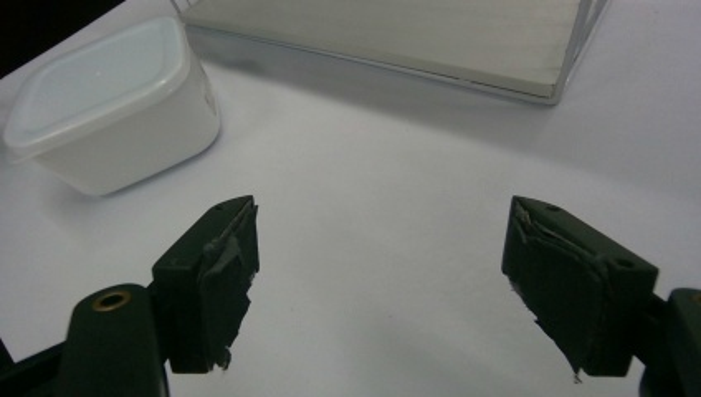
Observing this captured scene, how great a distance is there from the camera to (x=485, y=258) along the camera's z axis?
0.597 ft

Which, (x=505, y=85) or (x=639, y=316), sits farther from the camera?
(x=505, y=85)

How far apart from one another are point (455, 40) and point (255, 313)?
0.229 meters

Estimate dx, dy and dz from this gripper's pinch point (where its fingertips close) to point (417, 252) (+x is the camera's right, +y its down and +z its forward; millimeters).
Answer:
(27, 22, 80)

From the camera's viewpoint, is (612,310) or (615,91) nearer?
(612,310)

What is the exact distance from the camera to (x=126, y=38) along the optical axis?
0.267 meters

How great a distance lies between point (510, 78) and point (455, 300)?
0.481ft

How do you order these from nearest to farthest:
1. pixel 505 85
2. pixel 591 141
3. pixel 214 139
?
pixel 591 141 < pixel 505 85 < pixel 214 139

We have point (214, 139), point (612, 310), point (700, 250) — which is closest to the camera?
point (612, 310)

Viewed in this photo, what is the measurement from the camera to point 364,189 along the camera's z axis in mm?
223

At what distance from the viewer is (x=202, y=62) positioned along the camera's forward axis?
0.353 meters

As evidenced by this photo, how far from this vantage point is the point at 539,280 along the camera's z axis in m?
0.083

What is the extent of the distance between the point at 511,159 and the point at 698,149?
9.2 cm

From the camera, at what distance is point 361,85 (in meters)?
0.280

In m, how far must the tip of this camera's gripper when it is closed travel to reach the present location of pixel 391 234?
0.091

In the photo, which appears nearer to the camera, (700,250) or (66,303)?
(700,250)

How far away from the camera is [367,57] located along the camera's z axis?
0.931 feet

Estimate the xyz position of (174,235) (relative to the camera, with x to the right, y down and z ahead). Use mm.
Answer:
(-115, 25, 234)

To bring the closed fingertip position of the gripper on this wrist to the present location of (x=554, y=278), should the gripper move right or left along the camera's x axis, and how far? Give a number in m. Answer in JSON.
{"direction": "right", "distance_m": 0.036}

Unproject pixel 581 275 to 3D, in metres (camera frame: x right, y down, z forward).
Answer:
(0.045, 0.015, 0.070)

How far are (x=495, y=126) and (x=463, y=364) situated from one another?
5.72 inches

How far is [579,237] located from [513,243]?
2.0 centimetres

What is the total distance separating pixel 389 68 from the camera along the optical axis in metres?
0.280

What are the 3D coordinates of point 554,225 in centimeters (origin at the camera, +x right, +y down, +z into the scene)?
(4.6, 0.6, 8.0)

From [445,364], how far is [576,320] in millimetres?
100

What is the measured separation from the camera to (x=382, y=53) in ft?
0.900

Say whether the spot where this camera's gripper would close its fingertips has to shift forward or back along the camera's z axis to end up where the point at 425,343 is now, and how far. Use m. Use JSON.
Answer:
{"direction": "forward", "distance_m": 0.054}
